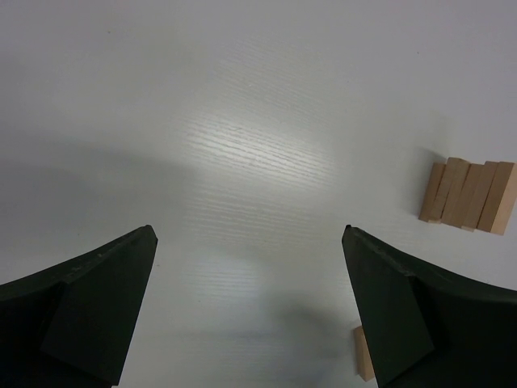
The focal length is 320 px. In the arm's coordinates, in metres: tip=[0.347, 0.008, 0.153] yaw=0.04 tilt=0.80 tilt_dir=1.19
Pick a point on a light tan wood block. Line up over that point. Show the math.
Light tan wood block: pixel (462, 167)
Spot straight below the gripper: (191, 192)
Gap right in the image ≈ 0.302 m
Gap up in the image ≈ 0.013 m
Image right, in the arm's axes = (cos(yaw), sin(yaw)) = (cos(0.04), sin(0.04)) = (0.999, 0.040)
Image up, in the arm's axes = (-sin(yaw), cos(yaw)) = (-0.040, 0.999)
Move = gap right * image right + gap up * image up = 0.302 * (0.999, 0.040) + 0.013 * (-0.040, 0.999) = (0.301, 0.025) m
Target = tip + move = (0.347, 0.008) + (0.301, 0.025) = (0.648, 0.033) m
Length of the move = sqrt(0.301^2 + 0.025^2) = 0.302 m
Lined up to begin with (within 0.02 m)? 0.302 >= 0.02, so no
